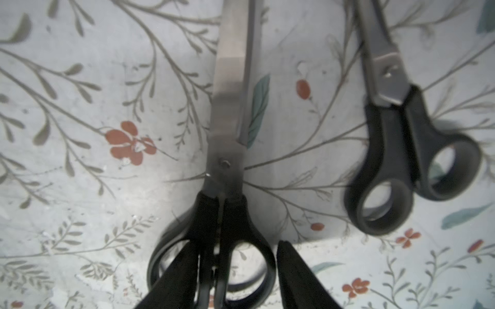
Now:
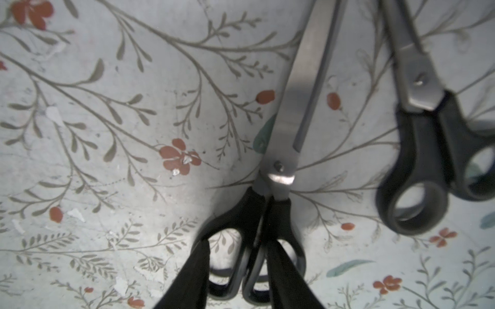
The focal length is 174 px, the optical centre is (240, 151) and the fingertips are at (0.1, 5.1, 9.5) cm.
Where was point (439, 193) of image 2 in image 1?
[405, 192]
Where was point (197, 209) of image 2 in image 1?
[152, 206]
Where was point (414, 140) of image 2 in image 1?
[382, 136]
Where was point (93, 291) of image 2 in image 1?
[22, 305]
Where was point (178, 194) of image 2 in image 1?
[129, 187]
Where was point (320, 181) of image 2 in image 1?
[290, 177]
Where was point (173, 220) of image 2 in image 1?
[124, 218]
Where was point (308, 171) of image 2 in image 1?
[277, 166]
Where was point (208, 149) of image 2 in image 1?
[165, 135]
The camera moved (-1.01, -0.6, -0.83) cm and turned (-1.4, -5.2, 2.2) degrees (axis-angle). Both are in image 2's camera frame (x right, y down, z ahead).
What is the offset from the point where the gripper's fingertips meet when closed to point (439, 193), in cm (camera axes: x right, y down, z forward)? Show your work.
In image 1: (405, 192)
Lens distortion: small
With the camera's turn undone = (405, 192) rotated by (1.4, 5.2, -2.2) degrees = (438, 184)
Parallax in y = 184 − 193 = -9 px, too small to triangulate
Depth ≈ 8.8 cm
Right of the camera = (x − centre x) × depth ÷ focal length = (439 − 240) × 8.8 ÷ 174 = 10.1 cm
Down from the camera = (y − centre y) × depth ÷ focal length = (193 − 151) × 8.8 ÷ 174 = 2.1 cm
From the fingertips = (right, down, depth) − fingertips = (10.1, 2.1, 8.8) − (0.1, 5.1, 9.5) = (10.0, -3.0, -0.7) cm
Between the fingers? no
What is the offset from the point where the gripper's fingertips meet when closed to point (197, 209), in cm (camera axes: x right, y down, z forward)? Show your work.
In image 1: (152, 206)
Lens distortion: small
With the camera's turn undone = (152, 206) rotated by (1.4, 5.2, -2.2) degrees = (174, 202)
Parallax in x = 174 − 197 = -23 px
Pixels from centre = 174 − 240 = -66 px
Depth = (focal length × move right − pixels from centre × move ahead) ÷ parallax = (174 × (-1.01) − (-66) × (-0.83)) ÷ (-23) = (-175.74 − 54.78) ÷ (-23) = -230.52 ÷ (-23) = 10.0 cm
Right of the camera ≈ -2.5 cm
Down from the camera ≈ 3.1 cm
From the fingertips = (right, down, depth) − fingertips = (-2.5, 3.1, 10.0) − (0.1, 5.1, 9.5) = (-2.6, -2.0, 0.5) cm
Between the fingers? maybe
